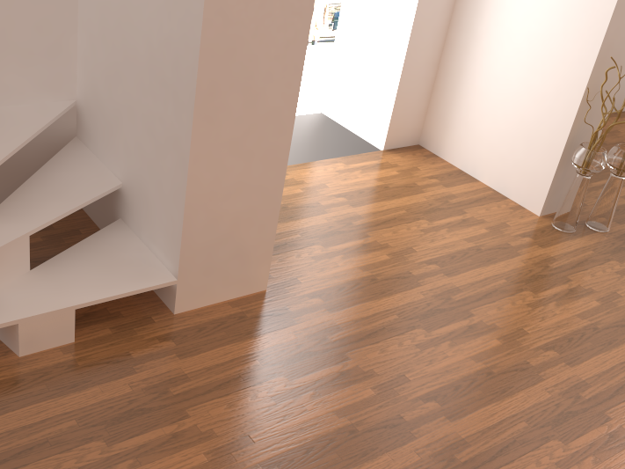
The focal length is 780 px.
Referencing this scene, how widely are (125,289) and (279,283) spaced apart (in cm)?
84

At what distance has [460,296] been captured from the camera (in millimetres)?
3988

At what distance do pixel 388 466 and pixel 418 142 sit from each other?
3.24 metres

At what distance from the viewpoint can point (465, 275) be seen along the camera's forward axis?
13.7ft

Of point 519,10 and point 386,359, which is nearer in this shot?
point 386,359

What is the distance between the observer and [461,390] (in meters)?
3.33

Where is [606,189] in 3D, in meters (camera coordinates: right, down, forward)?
(1.80, -0.27, 4.83)

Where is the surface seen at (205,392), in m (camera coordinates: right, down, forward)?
(-0.42, 0.62, 3.04)

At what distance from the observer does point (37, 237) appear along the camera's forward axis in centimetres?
380

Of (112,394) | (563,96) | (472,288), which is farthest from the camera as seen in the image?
(563,96)

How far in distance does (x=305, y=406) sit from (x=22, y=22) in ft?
7.05

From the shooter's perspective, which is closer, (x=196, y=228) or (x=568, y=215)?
(x=196, y=228)

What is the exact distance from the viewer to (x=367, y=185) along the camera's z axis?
4.95 metres

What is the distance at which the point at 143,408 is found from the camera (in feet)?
9.54

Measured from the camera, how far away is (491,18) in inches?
197

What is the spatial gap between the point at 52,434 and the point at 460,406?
5.31ft

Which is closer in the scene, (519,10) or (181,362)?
(181,362)

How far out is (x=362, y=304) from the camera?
3.77 m

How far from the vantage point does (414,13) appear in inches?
198

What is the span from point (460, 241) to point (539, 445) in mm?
1604

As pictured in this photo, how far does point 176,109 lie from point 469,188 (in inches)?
103

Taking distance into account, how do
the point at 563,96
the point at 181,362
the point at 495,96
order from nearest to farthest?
the point at 181,362, the point at 563,96, the point at 495,96

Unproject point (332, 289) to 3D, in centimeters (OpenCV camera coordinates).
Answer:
(10, 27, 384)
